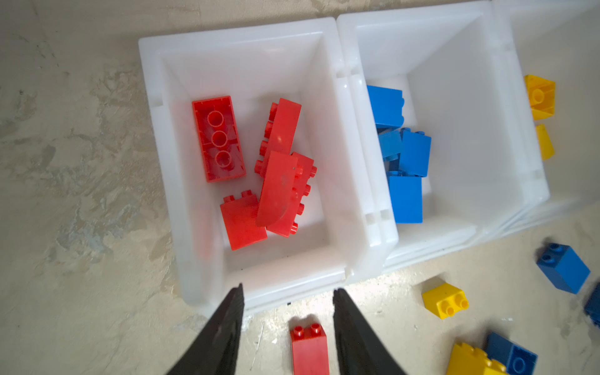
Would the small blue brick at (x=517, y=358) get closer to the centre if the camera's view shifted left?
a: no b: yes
a
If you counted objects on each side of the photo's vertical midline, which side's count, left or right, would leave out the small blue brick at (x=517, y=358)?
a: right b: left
b
